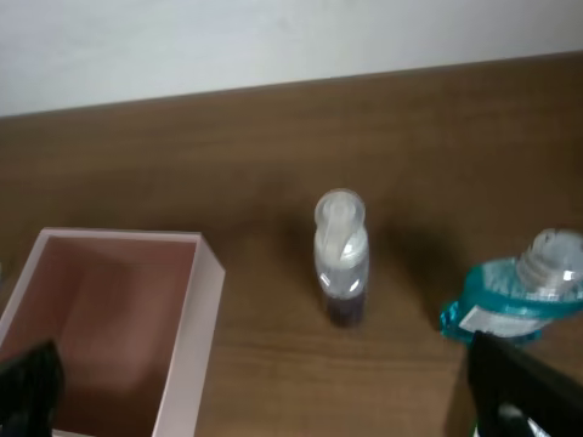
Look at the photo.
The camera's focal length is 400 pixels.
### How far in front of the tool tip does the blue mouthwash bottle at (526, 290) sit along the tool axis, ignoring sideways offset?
~14.4 cm

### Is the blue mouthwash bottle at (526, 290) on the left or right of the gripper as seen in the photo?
Right

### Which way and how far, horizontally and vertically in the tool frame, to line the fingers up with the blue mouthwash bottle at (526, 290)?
Right by 18.2 cm and down by 8.0 cm

